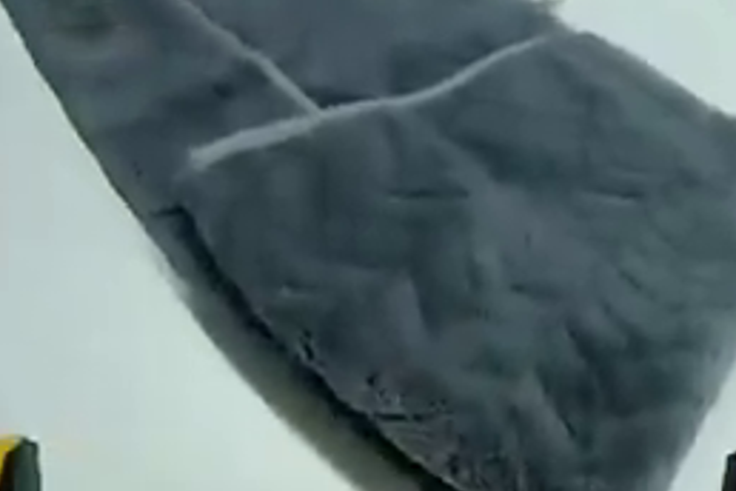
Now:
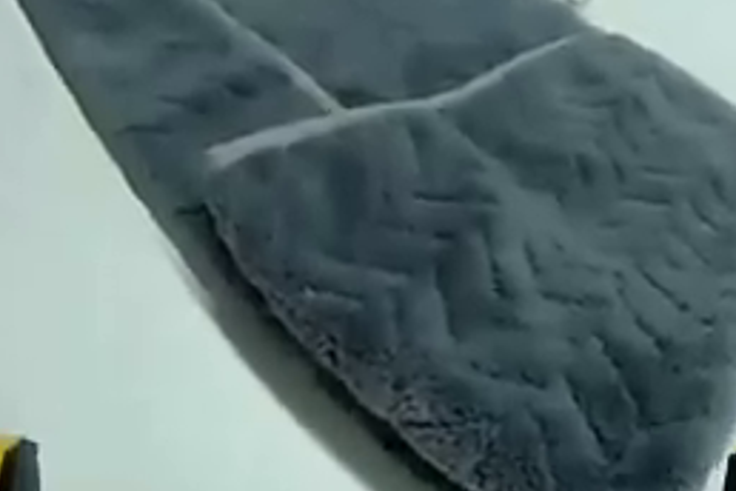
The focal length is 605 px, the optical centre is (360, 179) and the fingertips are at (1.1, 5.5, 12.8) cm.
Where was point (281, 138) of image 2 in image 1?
[259, 138]
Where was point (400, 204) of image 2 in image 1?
[376, 202]
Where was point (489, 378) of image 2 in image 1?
[462, 371]
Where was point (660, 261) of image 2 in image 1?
[630, 253]
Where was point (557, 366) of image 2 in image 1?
[529, 358]
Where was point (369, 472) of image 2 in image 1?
[349, 464]
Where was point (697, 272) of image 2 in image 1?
[667, 263]
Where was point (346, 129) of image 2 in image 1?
[322, 129]
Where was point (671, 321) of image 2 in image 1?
[641, 311]
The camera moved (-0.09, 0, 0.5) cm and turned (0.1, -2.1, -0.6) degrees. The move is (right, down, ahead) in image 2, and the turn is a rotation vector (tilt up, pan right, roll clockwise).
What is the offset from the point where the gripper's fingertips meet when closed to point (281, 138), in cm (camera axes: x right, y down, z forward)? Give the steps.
In image 1: (259, 138)
Lens distortion: small
Without the rotation = (259, 138) rotated by (-0.1, 2.1, 0.6) degrees = (282, 138)
Parallax in x = 282 - 281 = 1 px, too small to triangulate
Depth ≈ 18.1 cm
Right of the camera = (x - centre x) · depth / focal length = (281 - 360) · 18.1 / 605 = -2.4 cm
Down from the camera = (y - centre y) · depth / focal length = (138 - 179) · 18.1 / 605 = -1.2 cm
From the fingertips = (right, down, depth) - fingertips = (-2.4, -1.2, 18.1) - (1.1, 5.5, 12.8) = (-3.5, -6.7, 5.3) cm
Between the fingers? no
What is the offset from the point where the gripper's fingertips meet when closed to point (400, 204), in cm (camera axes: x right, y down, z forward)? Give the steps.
In image 1: (376, 202)
Lens distortion: small
Without the rotation = (376, 202) rotated by (-0.1, 2.1, 0.6) degrees = (398, 203)
Parallax in x = 398 - 400 = -2 px, too small to triangulate
Depth ≈ 18.2 cm
Right of the camera = (x - centre x) · depth / focal length = (400 - 360) · 18.2 / 605 = 1.2 cm
Down from the camera = (y - centre y) · depth / focal length = (204 - 179) · 18.2 / 605 = 0.8 cm
From the fingertips = (right, down, depth) - fingertips = (1.2, 0.8, 18.2) - (1.1, 5.5, 12.8) = (0.1, -4.7, 5.4) cm
Between the fingers? no
